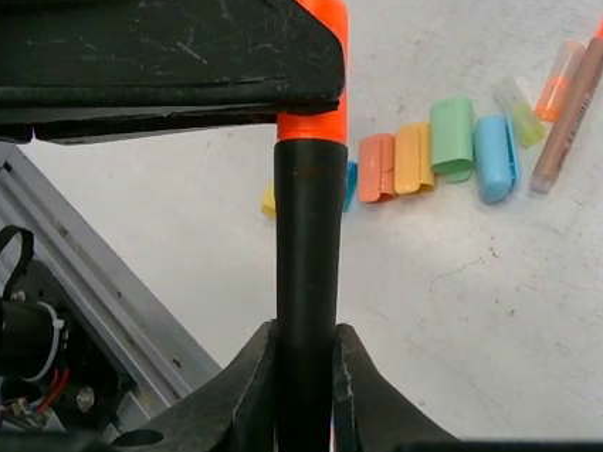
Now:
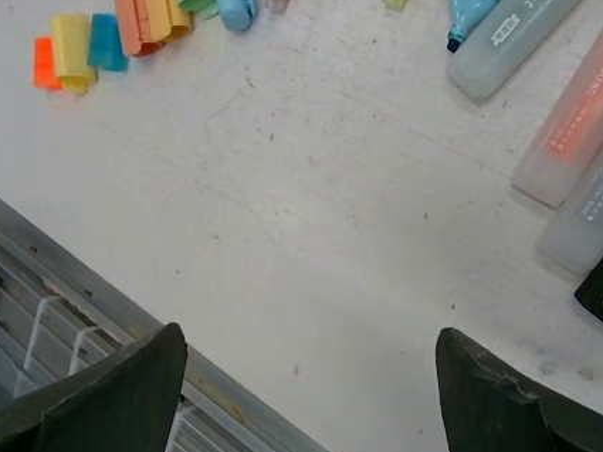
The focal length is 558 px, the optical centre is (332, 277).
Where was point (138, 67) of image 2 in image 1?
[361, 212]
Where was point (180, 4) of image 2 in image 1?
[434, 166]
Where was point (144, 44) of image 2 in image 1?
[382, 194]
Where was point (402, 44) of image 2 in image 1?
out of view
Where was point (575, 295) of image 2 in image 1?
out of view
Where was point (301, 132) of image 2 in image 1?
[551, 314]
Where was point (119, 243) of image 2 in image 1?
hidden
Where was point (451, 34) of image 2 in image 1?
out of view
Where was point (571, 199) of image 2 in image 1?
out of view
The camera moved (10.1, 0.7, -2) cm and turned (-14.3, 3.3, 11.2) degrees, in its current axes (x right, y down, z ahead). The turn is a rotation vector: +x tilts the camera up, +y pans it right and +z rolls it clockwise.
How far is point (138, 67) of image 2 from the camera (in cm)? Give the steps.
In image 1: (361, 212)
Lens distortion: small
With the camera's turn undone = (361, 212) rotated by (14.3, -3.3, -11.2) degrees = (301, 63)
Shift in x = 301 − 138 = 163 px
Pixels from centre = 301 − 332 = -31 px
Depth = (focal length × move right − pixels from centre × move ahead) ÷ shift = (558 × 10.1 − (-31) × (-2)) ÷ 163 = (5635.8 − 62) ÷ 163 = 5573.8 ÷ 163 = 34.2 cm
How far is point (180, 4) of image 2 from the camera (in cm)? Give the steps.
In image 1: (434, 166)
Lens distortion: small
With the camera's turn undone = (434, 166) rotated by (14.3, -3.3, -11.2) degrees = (369, -4)
Shift in x = 369 − 180 = 189 px
Pixels from centre = 369 − 332 = 37 px
Depth = (focal length × move right − pixels from centre × move ahead) ÷ shift = (558 × 10.1 − 37 × (-2)) ÷ 189 = (5635.8 − (-74)) ÷ 189 = 5709.8 ÷ 189 = 30.2 cm
